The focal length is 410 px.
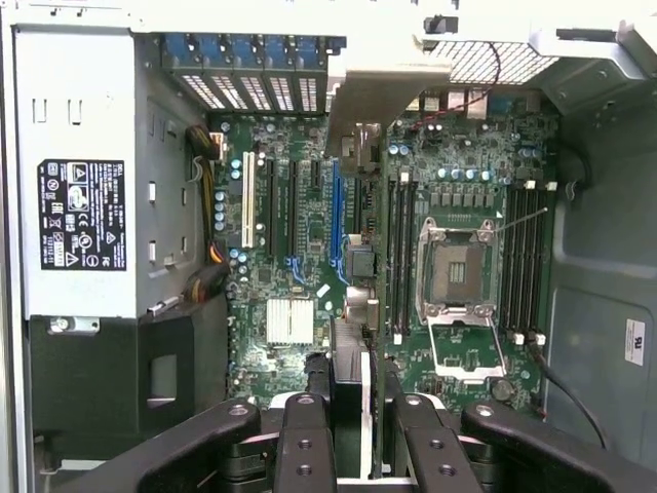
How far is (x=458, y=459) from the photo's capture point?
80mm

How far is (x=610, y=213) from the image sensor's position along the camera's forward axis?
0.312 metres

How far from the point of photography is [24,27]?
22.3 centimetres

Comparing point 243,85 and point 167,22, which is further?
point 243,85

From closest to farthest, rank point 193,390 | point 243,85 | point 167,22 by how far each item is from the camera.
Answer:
point 167,22 < point 193,390 < point 243,85

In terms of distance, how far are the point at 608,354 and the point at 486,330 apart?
0.102 m

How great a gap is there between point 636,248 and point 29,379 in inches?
16.14

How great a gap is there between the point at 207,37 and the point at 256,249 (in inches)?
7.29

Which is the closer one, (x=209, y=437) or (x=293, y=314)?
(x=209, y=437)

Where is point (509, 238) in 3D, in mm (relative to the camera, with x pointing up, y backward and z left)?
(12, -380, -172)

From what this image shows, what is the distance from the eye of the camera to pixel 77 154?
230mm

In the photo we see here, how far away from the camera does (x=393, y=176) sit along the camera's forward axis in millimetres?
363

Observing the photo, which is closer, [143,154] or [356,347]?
[356,347]

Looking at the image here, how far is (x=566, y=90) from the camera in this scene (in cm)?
30.3

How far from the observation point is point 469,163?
0.376 m

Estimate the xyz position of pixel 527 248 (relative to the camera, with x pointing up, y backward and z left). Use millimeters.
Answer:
(3, -379, -188)

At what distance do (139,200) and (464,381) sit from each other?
11.18 inches

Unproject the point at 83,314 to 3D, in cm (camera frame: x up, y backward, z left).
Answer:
(-3.7, -23.7, 14.4)

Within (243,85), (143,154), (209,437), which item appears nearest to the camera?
(209,437)

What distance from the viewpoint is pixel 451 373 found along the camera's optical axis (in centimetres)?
34.0

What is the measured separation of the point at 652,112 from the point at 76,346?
0.400 m

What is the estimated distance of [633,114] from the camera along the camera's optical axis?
287 millimetres
